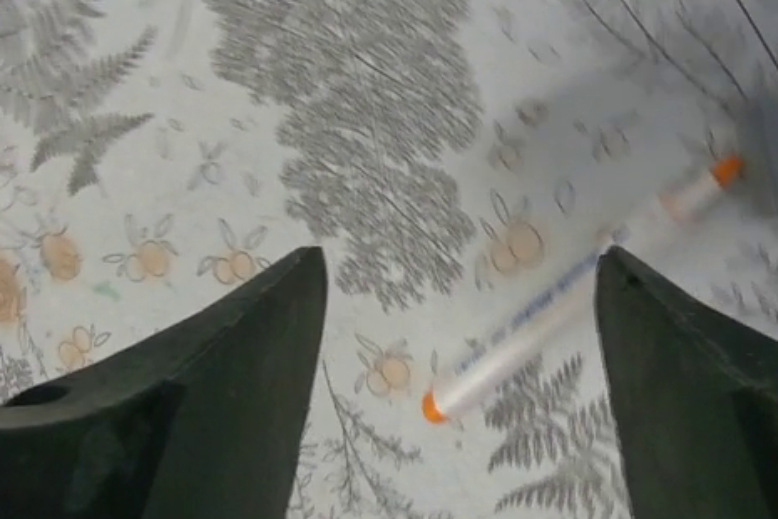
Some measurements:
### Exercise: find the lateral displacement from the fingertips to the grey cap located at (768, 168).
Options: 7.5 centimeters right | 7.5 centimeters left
7.5 centimeters right

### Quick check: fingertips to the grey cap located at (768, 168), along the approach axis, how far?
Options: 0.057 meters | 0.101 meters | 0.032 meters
0.032 meters

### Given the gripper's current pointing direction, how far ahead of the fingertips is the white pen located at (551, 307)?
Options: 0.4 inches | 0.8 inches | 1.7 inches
0.8 inches

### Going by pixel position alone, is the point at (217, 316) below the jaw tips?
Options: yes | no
yes

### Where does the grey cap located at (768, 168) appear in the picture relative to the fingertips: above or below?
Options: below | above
above

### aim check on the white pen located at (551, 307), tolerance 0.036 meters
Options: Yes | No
No

